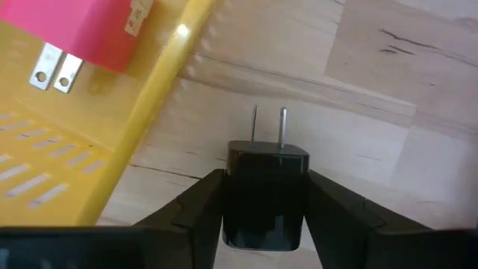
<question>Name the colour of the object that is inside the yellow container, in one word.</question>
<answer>Pink</answer>
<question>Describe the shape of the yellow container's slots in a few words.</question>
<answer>Long, narrow and rounded</answer>
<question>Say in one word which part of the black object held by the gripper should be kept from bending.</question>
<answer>Prongs</answer>
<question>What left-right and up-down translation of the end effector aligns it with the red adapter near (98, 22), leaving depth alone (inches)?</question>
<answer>Left: 2.3 inches, up: 2.5 inches</answer>
